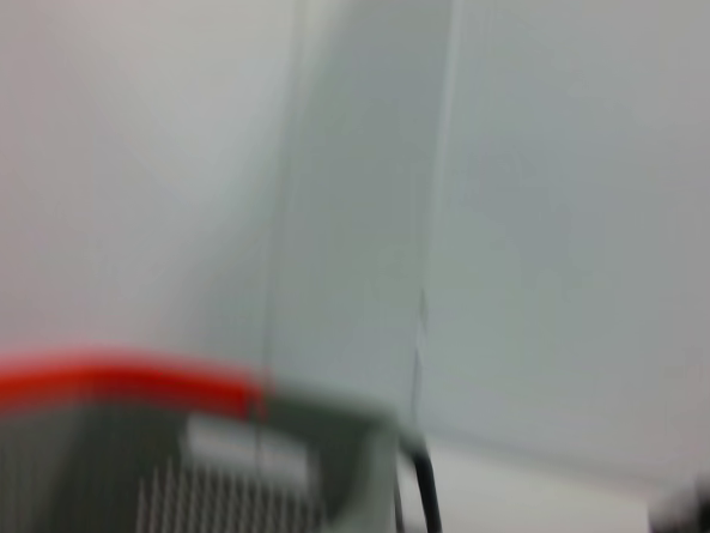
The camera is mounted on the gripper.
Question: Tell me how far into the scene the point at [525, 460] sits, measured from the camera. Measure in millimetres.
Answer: 954 millimetres

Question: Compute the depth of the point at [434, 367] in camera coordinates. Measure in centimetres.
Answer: 101.1 centimetres

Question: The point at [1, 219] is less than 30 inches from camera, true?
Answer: Yes

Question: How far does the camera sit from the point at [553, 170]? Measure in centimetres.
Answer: 93.2 centimetres

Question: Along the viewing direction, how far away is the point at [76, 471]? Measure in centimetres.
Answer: 48.0 centimetres

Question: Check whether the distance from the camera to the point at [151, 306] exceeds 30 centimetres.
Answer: Yes

